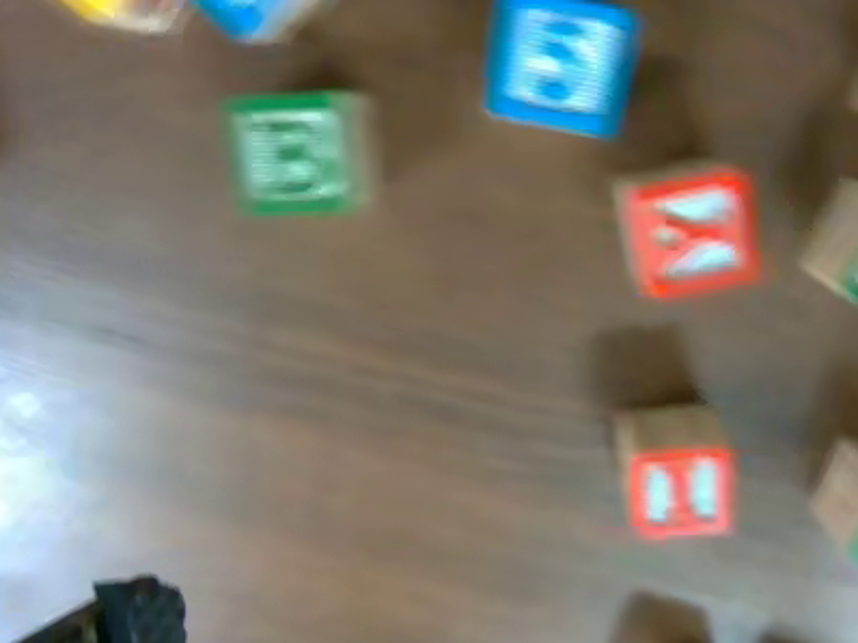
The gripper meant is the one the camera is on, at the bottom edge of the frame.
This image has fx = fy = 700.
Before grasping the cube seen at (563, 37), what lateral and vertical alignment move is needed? right 0.9 cm, up 6.9 cm
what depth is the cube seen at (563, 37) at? roughly 17.1 cm
